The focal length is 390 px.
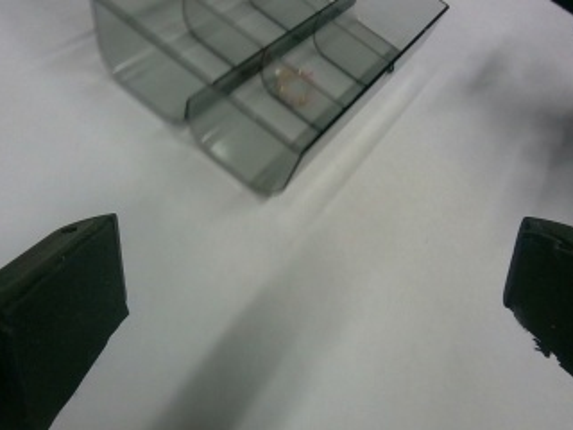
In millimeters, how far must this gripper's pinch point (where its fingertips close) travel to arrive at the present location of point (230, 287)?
72

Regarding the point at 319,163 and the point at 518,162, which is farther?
the point at 518,162

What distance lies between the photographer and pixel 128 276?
0.162m

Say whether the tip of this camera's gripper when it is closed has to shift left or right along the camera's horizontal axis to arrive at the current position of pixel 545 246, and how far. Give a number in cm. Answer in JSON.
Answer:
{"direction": "right", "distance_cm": 4.4}

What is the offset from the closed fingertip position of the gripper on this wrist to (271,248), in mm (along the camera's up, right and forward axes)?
(-8, -14, 75)

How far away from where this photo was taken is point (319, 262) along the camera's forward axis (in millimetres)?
192

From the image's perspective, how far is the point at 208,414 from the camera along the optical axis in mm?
147

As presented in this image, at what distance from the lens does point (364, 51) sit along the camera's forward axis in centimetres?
28.0

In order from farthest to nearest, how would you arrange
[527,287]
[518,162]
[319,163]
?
[518,162]
[319,163]
[527,287]

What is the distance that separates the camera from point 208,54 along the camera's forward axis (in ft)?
0.774

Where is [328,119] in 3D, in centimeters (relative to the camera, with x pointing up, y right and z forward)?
(5.8, 2.5, 23.7)

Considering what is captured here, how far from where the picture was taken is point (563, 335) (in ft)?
0.245

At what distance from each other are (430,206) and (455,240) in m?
0.024

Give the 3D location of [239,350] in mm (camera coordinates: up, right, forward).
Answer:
(-56, -20, 161)

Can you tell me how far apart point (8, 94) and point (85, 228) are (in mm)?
159

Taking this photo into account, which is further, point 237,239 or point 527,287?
point 237,239

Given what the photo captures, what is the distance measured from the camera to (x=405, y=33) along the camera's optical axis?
0.926 ft

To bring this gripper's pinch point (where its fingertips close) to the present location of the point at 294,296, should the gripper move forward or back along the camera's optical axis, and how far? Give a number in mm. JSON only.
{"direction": "forward", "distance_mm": 66}

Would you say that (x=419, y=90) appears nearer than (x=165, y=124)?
No

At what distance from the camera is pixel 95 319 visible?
0.251ft

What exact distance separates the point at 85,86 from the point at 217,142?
3.10 inches

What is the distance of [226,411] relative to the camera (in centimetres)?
15.0

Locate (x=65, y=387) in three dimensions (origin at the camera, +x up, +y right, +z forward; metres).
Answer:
(-0.031, -0.040, 0.068)

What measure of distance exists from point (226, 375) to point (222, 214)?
73 millimetres

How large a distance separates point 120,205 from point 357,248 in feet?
0.386

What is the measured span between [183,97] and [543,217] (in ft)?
0.770

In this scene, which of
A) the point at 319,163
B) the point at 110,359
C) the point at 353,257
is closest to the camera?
the point at 110,359
